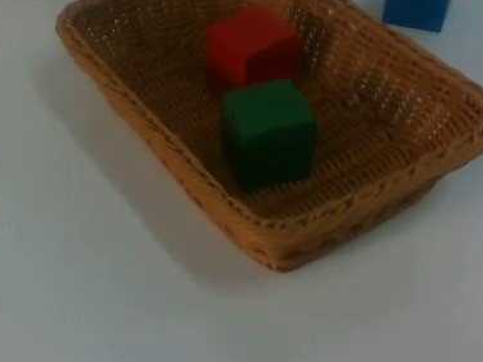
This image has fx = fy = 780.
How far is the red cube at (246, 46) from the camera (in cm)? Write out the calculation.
Physical size ≈ 6.7 cm
Endpoints: (206, 54), (297, 37)
Apparent size = sqrt((297 - 206)^2 + (54 - 37)^2) = 93 px
Depth = focal length * physical size / apparent size = 780 * 6.7 / 93 = 56.2 cm
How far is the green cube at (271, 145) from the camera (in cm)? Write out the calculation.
Physical size ≈ 6.6 cm
Endpoints: (258, 85), (279, 182)
Apparent size = sqrt((279 - 258)^2 + (182 - 85)^2) = 99 px
Depth = focal length * physical size / apparent size = 780 * 6.6 / 99 = 52.0 cm
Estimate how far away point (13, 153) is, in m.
0.594
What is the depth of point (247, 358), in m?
0.460
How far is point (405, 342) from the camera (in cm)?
46.0
